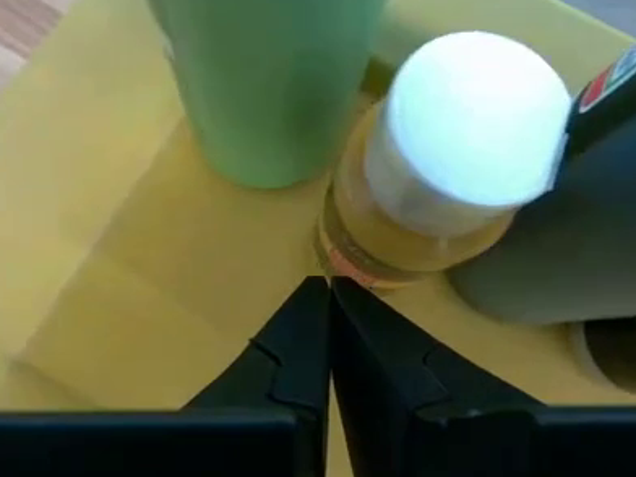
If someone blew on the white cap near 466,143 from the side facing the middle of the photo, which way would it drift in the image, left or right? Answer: right
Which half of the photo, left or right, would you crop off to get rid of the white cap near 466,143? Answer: right
